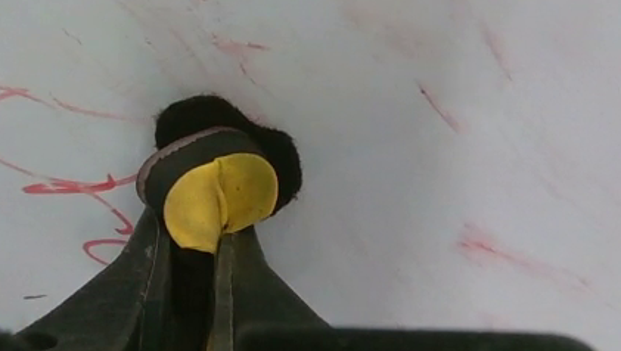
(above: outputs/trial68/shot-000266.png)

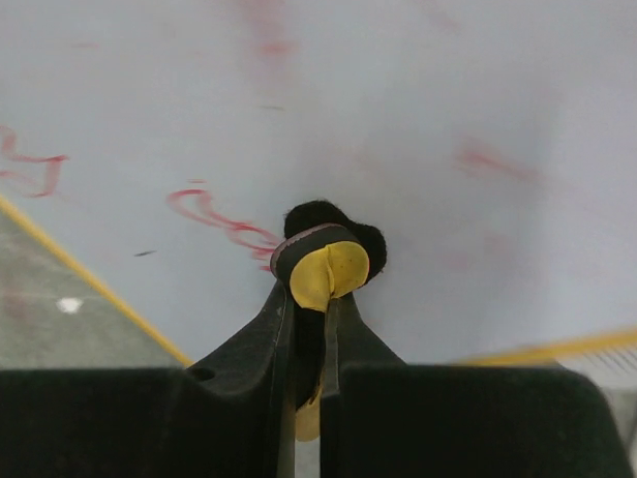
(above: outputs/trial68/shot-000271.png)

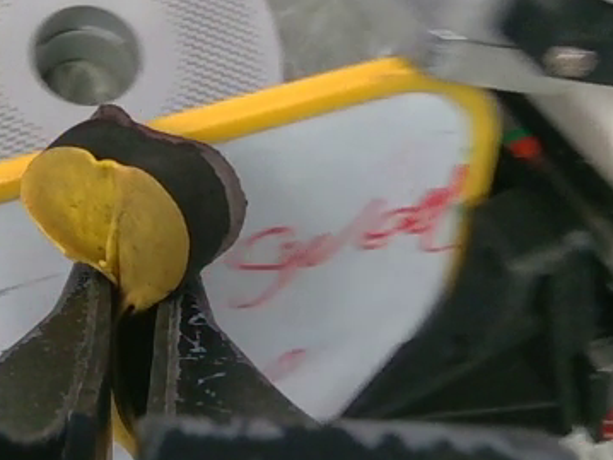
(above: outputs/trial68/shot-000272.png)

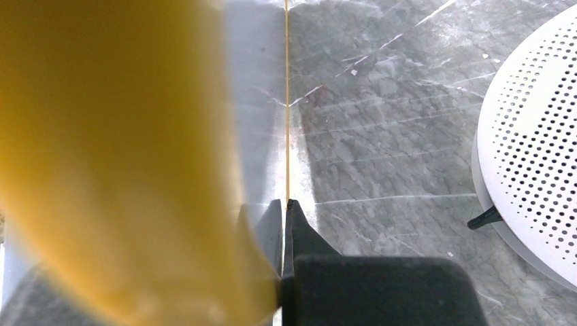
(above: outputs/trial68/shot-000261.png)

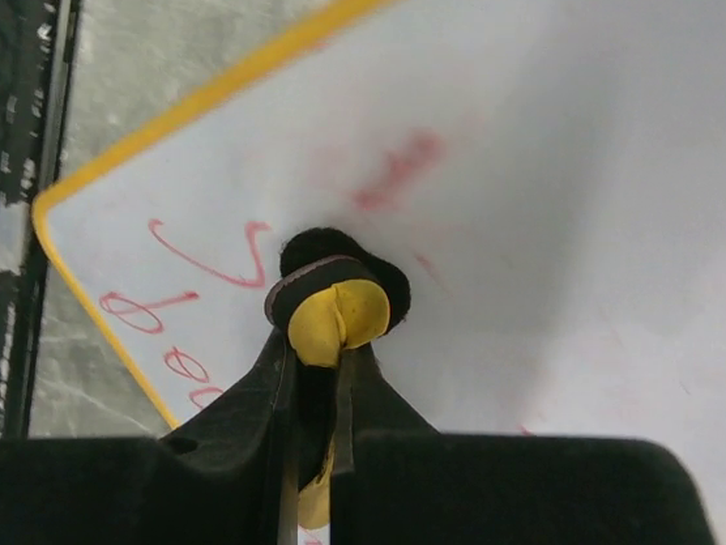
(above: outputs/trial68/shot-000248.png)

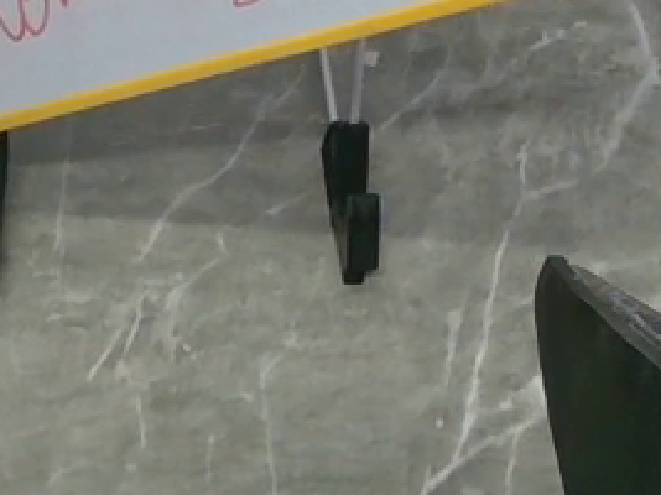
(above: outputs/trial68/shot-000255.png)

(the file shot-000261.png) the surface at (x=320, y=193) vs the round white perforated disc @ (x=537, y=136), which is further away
the surface at (x=320, y=193)
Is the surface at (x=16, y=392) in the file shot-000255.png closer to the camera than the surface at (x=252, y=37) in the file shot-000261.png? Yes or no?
no
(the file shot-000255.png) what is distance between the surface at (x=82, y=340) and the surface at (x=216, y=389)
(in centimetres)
about 5.6 cm
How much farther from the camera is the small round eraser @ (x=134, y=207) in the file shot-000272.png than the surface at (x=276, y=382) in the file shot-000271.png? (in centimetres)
2.2 cm
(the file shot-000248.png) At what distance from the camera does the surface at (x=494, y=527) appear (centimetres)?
about 3.2 cm
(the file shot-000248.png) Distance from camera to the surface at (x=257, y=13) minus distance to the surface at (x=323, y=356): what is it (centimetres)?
about 10.4 cm
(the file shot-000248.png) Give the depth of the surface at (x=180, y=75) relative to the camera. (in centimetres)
about 22.6 cm
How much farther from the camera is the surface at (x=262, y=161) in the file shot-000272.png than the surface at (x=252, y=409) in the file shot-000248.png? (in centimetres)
5.7 cm
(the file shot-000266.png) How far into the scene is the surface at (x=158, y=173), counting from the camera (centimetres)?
about 12.3 cm
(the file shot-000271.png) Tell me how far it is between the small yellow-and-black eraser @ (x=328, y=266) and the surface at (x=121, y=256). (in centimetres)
about 15.2 cm
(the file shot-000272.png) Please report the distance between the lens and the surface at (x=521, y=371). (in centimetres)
about 21.8 cm
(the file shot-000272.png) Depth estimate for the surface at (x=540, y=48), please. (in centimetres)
about 13.6 cm
